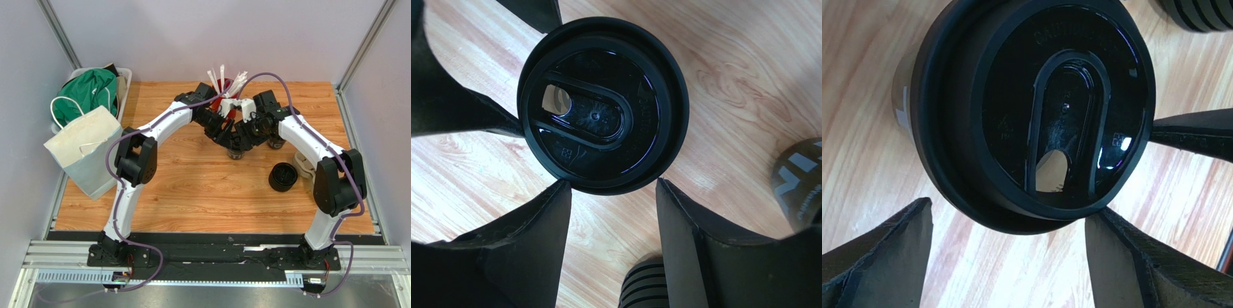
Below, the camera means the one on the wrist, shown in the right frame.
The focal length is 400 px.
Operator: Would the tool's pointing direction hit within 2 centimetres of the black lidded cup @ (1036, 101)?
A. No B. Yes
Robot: A.
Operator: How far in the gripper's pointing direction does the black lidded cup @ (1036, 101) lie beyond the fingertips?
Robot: 6 millimetres.
